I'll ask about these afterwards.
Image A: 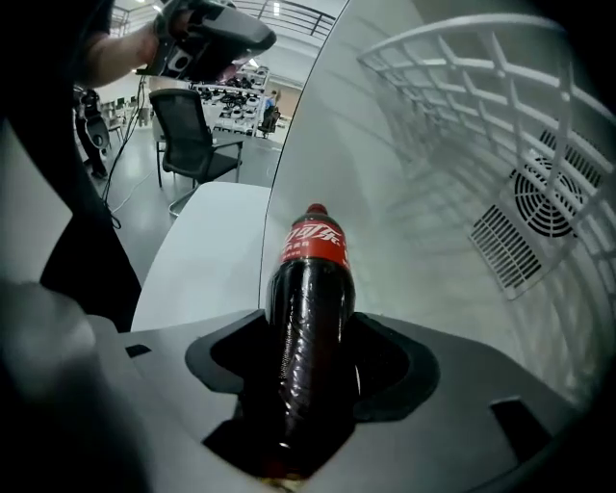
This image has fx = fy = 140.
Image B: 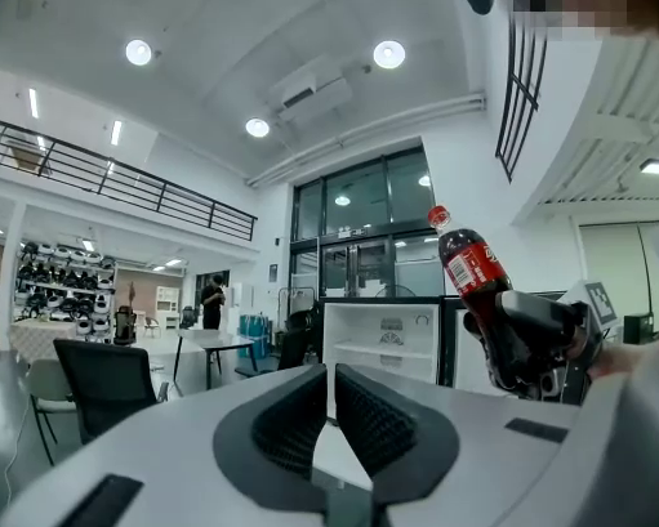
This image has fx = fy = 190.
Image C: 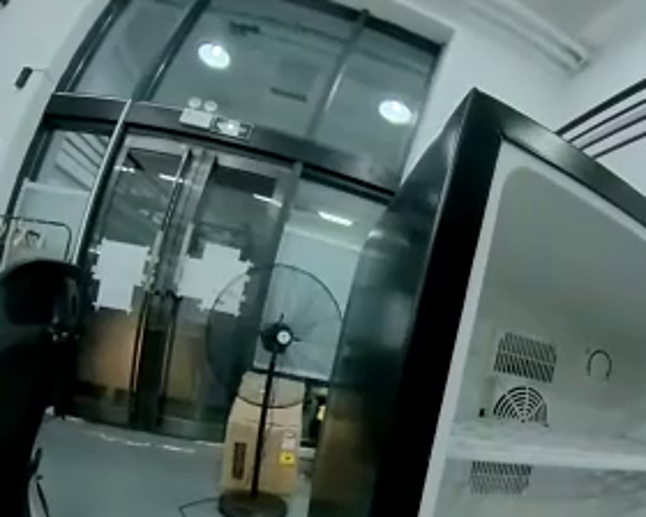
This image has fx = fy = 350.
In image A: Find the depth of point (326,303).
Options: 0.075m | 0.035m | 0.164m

0.075m

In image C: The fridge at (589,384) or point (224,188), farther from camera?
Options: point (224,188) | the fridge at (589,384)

point (224,188)

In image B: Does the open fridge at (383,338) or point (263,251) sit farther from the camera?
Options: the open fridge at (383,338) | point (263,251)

point (263,251)

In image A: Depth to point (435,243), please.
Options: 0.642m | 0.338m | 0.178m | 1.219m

0.178m

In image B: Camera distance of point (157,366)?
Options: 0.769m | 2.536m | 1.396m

2.536m

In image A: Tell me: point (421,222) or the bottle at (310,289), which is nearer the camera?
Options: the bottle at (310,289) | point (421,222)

the bottle at (310,289)

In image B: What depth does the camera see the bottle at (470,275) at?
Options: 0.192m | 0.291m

0.192m

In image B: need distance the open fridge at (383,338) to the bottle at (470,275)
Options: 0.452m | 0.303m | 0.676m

0.676m

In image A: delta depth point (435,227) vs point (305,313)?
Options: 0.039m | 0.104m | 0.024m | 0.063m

0.104m

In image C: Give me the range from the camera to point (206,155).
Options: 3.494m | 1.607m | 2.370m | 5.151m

3.494m

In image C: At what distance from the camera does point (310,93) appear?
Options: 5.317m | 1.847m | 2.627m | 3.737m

3.737m

